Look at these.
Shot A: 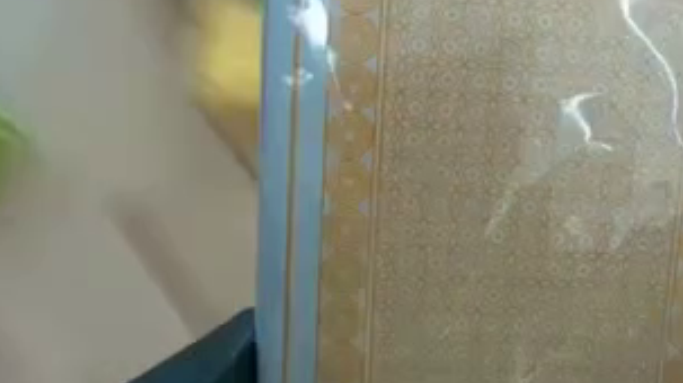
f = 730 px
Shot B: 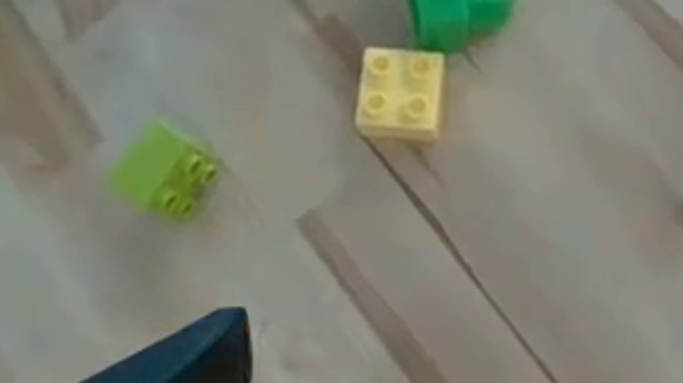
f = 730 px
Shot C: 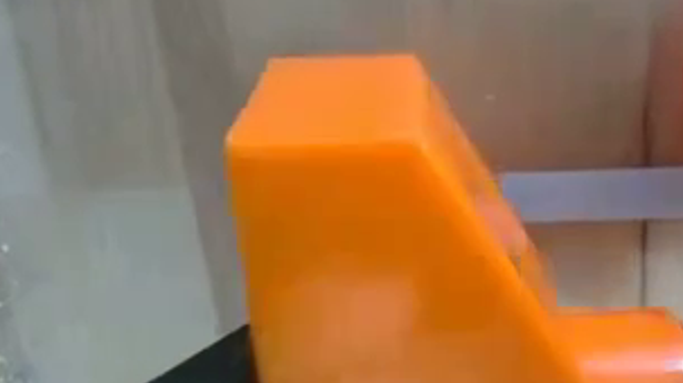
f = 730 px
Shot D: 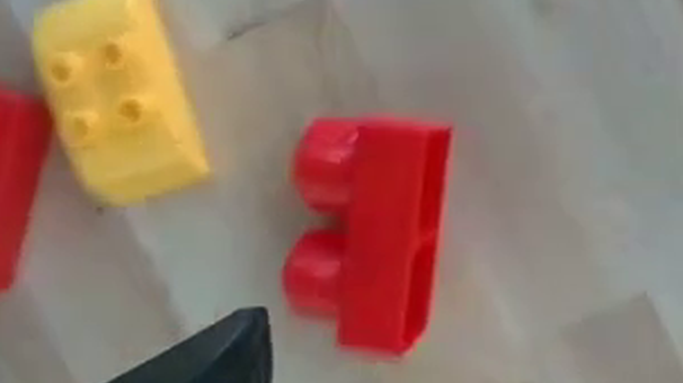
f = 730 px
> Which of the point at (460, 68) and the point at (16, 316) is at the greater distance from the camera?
the point at (16, 316)
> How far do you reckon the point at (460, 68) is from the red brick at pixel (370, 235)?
57 millimetres
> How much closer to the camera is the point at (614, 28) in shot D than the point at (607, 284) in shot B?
77 millimetres
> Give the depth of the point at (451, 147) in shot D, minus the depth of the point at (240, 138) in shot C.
142 millimetres
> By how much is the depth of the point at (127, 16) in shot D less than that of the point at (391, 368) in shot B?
75 millimetres
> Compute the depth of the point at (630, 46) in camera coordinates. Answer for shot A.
84 millimetres
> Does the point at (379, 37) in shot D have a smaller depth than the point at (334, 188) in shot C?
no
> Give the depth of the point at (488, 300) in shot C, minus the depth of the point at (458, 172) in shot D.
-142 millimetres
